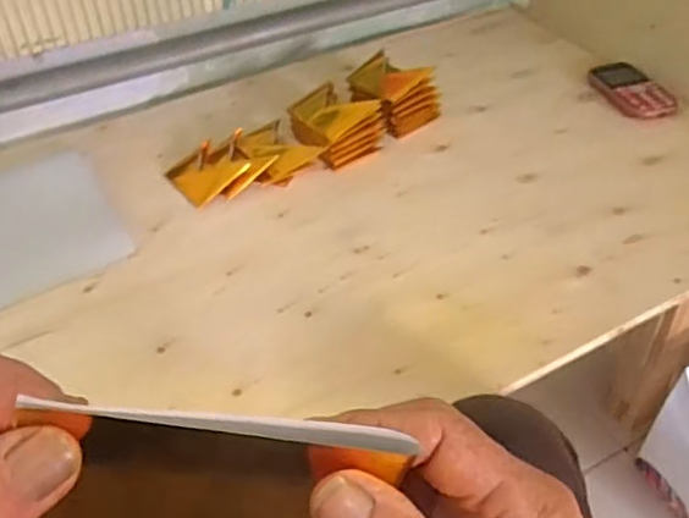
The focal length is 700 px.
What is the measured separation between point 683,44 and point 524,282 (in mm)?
486

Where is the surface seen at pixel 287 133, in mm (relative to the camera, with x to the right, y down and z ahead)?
(-73, -161, 903)

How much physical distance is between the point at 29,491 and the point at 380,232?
0.60 meters

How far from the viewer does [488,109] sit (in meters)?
0.97

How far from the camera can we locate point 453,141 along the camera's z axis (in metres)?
0.91

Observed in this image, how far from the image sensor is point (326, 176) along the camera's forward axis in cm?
84.2

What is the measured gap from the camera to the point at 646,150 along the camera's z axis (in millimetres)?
881

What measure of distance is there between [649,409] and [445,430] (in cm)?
91.3

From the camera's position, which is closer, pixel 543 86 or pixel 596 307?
pixel 596 307

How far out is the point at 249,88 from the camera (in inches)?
40.84

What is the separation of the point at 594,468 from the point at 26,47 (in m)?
0.97

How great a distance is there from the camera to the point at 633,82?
0.97 meters

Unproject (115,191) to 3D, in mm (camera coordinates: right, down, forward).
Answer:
(-272, -80, 834)

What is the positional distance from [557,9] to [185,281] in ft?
2.47

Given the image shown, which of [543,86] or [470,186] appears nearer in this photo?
[470,186]

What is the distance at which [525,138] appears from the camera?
0.91 metres

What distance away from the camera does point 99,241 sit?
76.9 cm

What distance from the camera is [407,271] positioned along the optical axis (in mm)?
718

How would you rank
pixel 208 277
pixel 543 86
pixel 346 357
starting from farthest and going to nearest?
pixel 543 86 > pixel 208 277 > pixel 346 357

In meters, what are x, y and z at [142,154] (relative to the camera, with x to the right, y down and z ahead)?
(-0.260, -0.134, 0.905)

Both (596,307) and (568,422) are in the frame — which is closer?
(596,307)

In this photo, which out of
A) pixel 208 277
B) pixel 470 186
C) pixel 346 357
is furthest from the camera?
pixel 470 186
